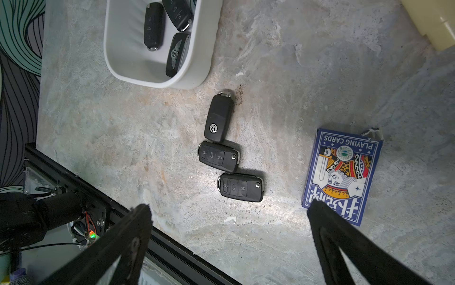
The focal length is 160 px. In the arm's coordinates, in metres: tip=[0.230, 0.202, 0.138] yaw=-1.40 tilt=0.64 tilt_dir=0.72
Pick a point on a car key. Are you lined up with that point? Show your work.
Car key: pixel (242, 187)
Spot straight below the gripper: (266, 187)
Offset right in the image ≈ -0.030 m
Offset up in the image ≈ 0.001 m
Image right, in the arm's axes = (cos(yaw), sin(yaw)) = (cos(-1.40), sin(-1.40)) = (0.170, -0.985)
Image up, in the arm's axes = (-sin(yaw), cos(yaw)) = (0.985, 0.170)
Move = offset right * image right + offset up * image up = -0.030 * (0.170, -0.985) + 0.001 * (0.985, 0.170) = (-0.004, 0.030) m
Goal = tip + move = (0.230, 0.202) + (-0.004, 0.030) = (0.226, 0.232) m
Length of the move = sqrt((-0.004)^2 + 0.030^2) = 0.030 m
Lined up (within 0.02 m)? 0.030 >= 0.02, so no
